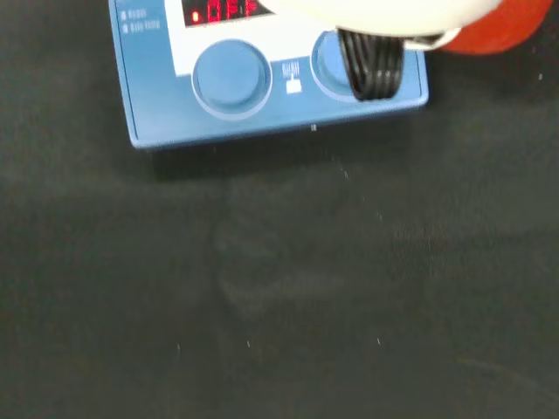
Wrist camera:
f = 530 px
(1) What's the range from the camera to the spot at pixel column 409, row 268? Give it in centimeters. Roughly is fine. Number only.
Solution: 28
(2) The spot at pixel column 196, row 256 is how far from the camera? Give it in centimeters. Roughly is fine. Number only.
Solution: 29
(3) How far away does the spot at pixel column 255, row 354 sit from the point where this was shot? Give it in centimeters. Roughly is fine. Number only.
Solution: 27
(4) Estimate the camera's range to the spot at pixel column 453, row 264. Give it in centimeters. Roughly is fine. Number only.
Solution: 28
